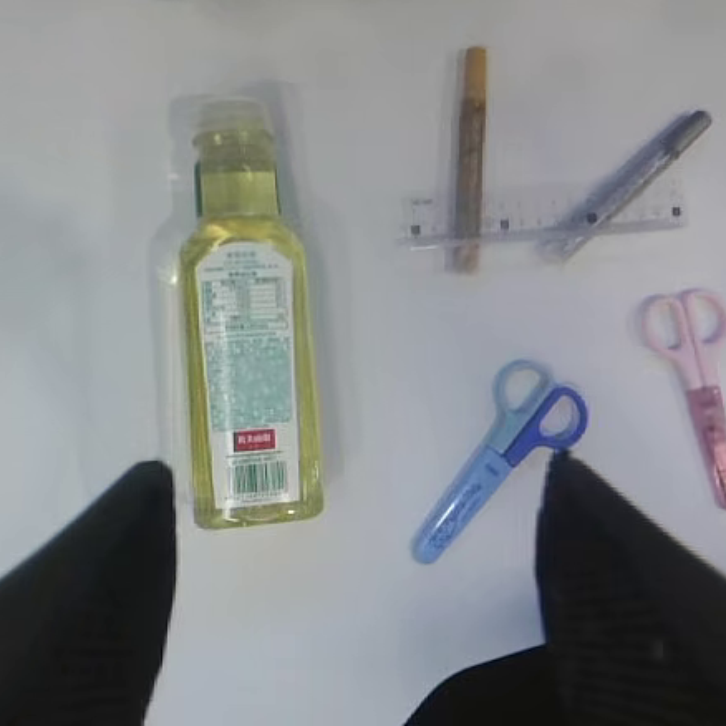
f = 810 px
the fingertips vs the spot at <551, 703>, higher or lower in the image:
higher
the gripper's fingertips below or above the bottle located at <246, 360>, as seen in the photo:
below
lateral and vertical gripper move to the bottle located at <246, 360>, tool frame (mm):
left 47, down 82
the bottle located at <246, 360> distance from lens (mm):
362
